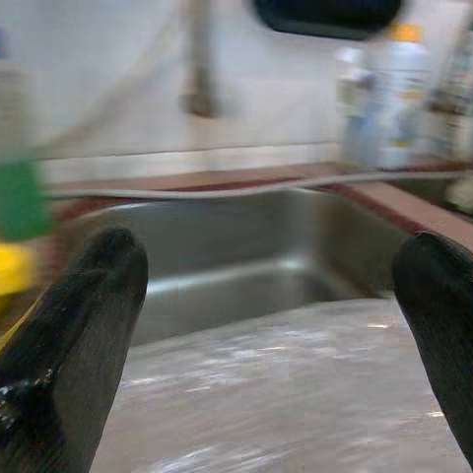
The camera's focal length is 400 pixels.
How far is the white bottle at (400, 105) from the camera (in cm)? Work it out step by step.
Actual size ≈ 22.7 cm
Endpoints: (399, 167), (403, 23)
Size in the image = √((403 − 399)² + (167 − 23)²) = 144 px
Distance from the camera = focal length × actual size / size in the image = 400 × 22.7 / 144 = 63.1 cm
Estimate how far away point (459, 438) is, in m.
0.074
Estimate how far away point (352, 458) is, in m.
0.186
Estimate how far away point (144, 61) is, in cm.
54.5
